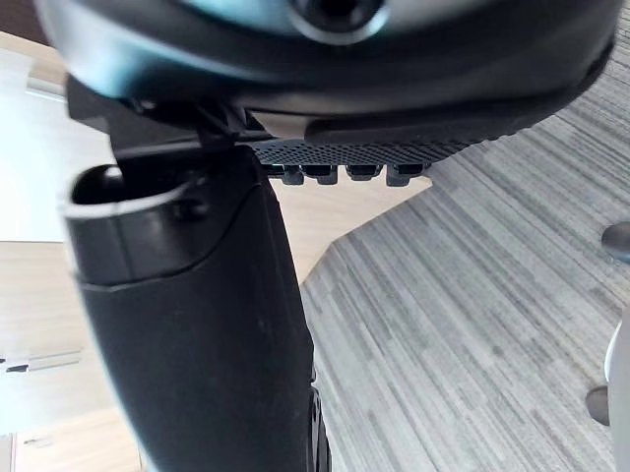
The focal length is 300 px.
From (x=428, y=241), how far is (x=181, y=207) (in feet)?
2.66

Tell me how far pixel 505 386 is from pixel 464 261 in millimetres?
282

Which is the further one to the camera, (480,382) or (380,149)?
(480,382)

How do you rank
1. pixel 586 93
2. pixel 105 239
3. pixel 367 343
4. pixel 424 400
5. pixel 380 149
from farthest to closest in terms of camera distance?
pixel 367 343 → pixel 424 400 → pixel 586 93 → pixel 380 149 → pixel 105 239

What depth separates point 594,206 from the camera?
556mm

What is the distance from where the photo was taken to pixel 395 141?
7.7cm

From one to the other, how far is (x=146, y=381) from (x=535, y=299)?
74.4 centimetres

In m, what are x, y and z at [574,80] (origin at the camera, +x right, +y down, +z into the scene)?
(0.049, -0.032, 0.057)

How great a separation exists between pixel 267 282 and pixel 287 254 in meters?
0.01

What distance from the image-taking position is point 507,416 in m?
0.64

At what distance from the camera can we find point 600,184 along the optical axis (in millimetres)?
548

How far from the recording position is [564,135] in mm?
592

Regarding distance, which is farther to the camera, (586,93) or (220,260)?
(586,93)

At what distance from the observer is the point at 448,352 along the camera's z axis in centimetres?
74.1

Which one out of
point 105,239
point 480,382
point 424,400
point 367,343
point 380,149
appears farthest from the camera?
point 367,343

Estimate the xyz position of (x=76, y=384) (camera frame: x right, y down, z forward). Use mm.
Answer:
(-749, 435, 914)

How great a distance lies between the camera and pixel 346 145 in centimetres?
7.9

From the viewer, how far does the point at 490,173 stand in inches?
27.25

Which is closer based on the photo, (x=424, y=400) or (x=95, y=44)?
(x=95, y=44)

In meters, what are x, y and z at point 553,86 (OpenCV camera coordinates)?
(0.046, -0.031, 0.058)

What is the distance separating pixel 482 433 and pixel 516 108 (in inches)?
32.53

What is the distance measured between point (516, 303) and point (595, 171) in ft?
0.96

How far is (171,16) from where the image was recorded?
0.04 m
